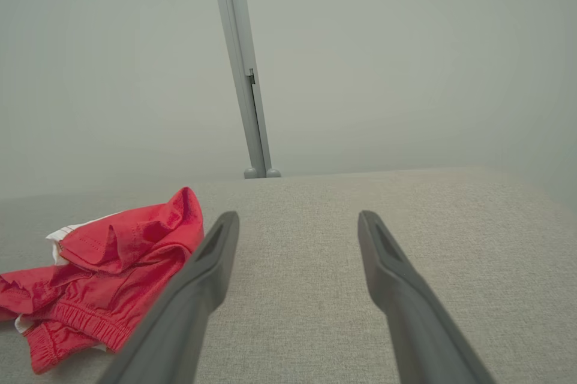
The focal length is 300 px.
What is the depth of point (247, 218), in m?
0.40
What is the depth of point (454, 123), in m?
0.70
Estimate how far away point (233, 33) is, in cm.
66.3
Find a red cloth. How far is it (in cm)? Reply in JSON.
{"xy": [86, 299], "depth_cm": 23.6}
